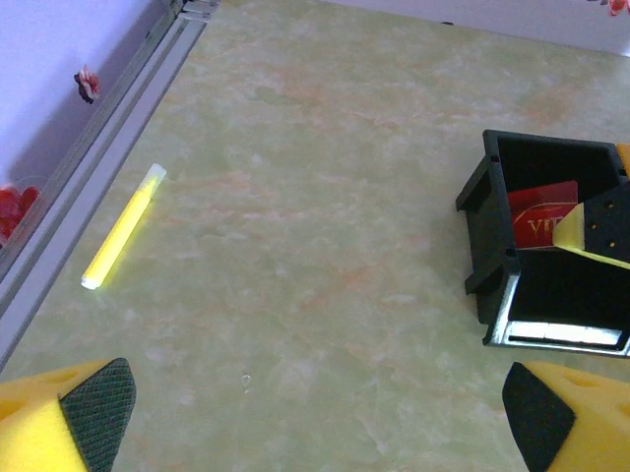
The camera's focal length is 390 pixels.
> Suppose a half-photo thumbnail must exclude the part of the black bin located at column 489, row 246. Which half, right or left, should it show?
Left
> Which side of the image has the yellow marker located at column 123, row 226 in it, right or left?
Left
